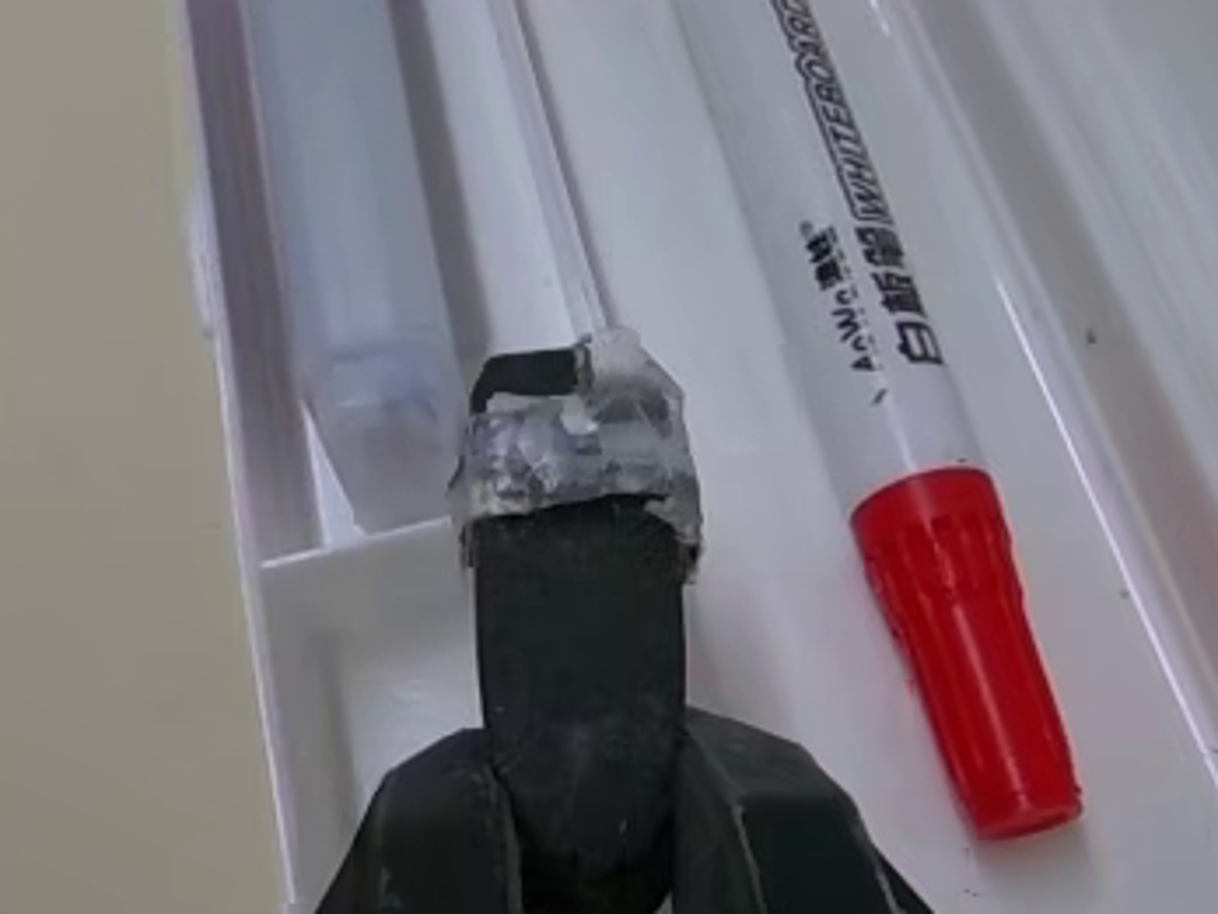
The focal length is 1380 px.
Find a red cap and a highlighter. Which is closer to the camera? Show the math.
Red cap: pixel (964, 646), depth ~ 12.4 cm
Highlighter: pixel (323, 173), depth ~ 14.6 cm
Depths: 12.4 < 14.6
Answer: red cap
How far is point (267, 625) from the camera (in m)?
0.14
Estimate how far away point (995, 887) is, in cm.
12.3
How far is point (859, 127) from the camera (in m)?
0.16
